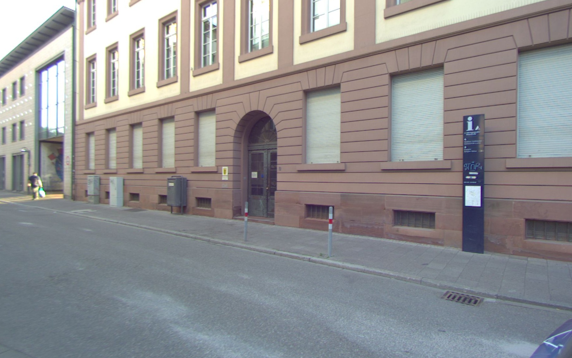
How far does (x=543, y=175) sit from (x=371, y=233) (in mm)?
3826

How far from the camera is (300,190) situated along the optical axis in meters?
9.97

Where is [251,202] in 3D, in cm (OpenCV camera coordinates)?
(-127, 84, 1220)

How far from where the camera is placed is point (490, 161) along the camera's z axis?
6.88 m

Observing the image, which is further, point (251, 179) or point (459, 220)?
point (251, 179)

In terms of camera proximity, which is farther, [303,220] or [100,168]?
[100,168]

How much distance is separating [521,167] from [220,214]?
931cm

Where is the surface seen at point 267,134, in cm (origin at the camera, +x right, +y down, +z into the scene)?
(-75, -181, 1368)

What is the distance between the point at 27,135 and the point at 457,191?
32.2m

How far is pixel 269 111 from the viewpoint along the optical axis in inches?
426

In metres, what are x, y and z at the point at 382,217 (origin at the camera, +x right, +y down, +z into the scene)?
(2.46, 0.94, 8.33)

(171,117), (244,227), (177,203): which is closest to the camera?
(244,227)

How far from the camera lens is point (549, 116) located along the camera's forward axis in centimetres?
649

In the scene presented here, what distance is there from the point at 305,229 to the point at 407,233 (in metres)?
2.81

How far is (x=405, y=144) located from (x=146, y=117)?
12.2m

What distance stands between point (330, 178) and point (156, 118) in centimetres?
952

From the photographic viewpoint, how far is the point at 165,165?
15.0 metres

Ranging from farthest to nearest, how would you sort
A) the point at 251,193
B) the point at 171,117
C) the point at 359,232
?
the point at 171,117 → the point at 251,193 → the point at 359,232

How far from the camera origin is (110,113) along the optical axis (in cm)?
1779

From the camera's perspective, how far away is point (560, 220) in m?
6.25

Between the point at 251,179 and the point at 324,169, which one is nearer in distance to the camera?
the point at 324,169

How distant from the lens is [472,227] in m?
6.85

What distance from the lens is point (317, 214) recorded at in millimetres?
9788
